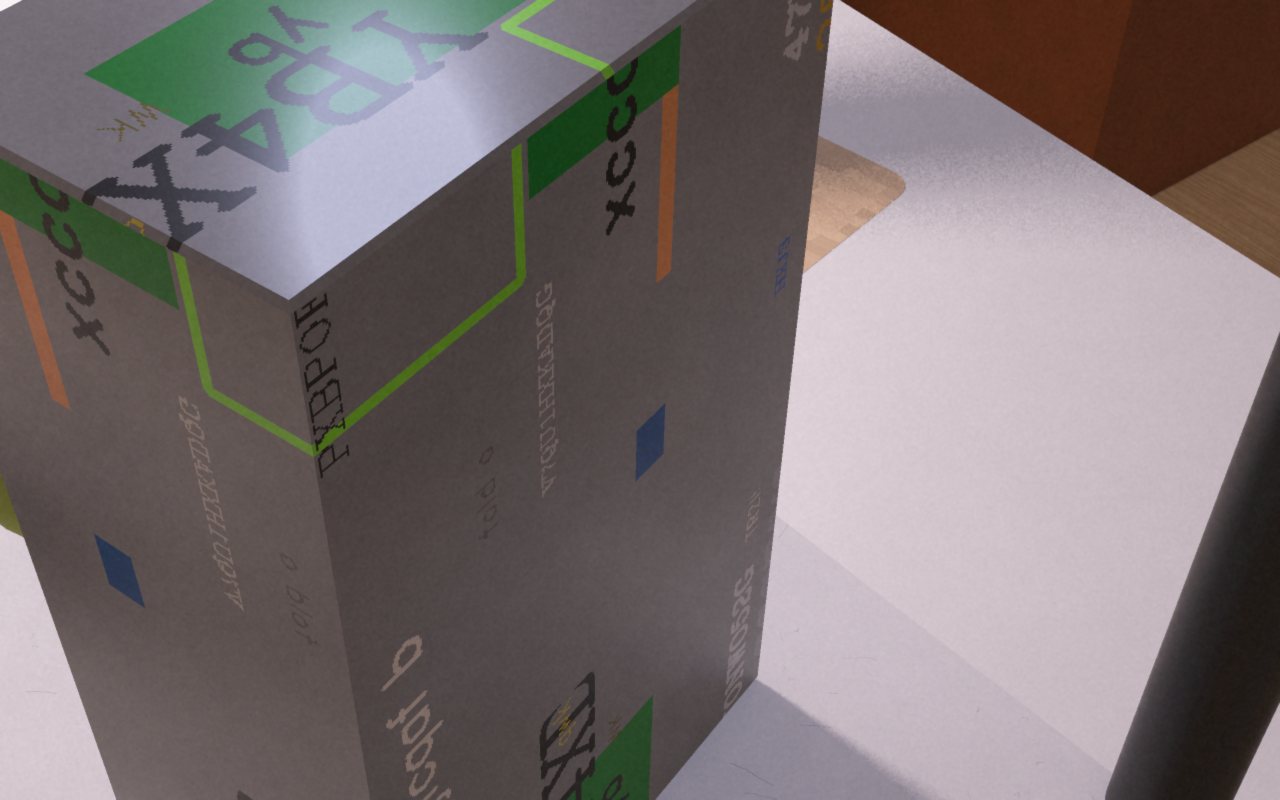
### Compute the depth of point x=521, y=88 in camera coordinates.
The depth is 177 mm.

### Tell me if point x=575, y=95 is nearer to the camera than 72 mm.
no

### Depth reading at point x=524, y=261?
I'd say 182 mm.

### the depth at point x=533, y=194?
Approximately 178 mm.

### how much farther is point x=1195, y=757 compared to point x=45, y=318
Just about 91 mm.

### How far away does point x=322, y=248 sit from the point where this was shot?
The depth is 157 mm.

